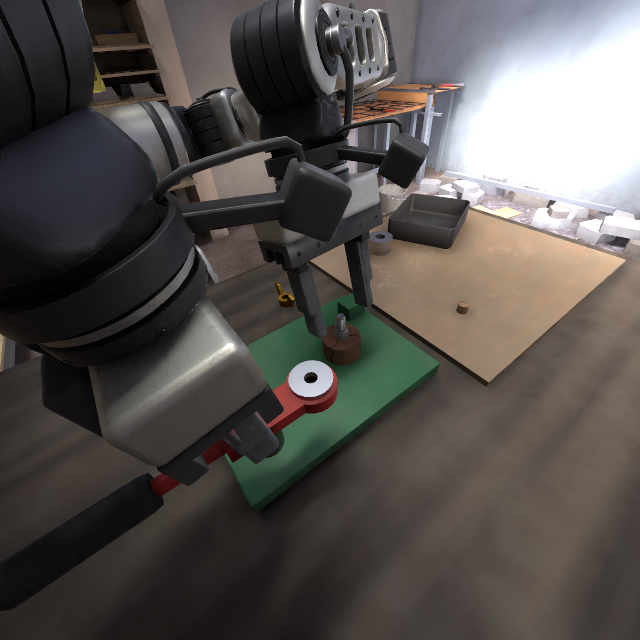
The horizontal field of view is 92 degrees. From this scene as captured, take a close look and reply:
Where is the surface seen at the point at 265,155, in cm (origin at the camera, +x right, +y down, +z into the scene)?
(-46.5, -140.4, 262.3)

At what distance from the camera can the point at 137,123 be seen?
465 millimetres

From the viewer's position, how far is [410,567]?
231 mm

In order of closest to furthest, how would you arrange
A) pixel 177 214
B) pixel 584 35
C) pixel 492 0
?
pixel 177 214
pixel 584 35
pixel 492 0

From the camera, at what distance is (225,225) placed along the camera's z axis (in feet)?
0.376

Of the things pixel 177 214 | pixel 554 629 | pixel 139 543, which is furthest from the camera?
pixel 139 543

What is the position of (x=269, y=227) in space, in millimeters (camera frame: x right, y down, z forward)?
(-39, -72, 240)

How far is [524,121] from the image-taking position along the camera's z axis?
8.377ft

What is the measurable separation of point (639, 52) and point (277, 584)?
127.74 inches

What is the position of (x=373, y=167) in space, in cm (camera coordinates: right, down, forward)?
(58.8, -167.5, 337.5)

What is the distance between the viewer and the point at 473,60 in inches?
104.57

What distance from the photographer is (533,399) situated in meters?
0.328

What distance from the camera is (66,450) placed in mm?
318

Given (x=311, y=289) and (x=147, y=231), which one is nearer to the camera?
(x=147, y=231)

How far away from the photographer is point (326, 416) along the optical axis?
1.005ft

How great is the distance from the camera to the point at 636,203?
2230 mm

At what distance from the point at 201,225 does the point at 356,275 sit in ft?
0.752

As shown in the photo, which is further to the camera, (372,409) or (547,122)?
(547,122)

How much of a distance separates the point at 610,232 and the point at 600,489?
244.1 cm

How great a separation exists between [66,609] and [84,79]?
33.4 centimetres

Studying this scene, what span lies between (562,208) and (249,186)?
7.865ft

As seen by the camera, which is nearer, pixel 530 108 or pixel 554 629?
pixel 554 629

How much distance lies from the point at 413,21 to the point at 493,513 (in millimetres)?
4001
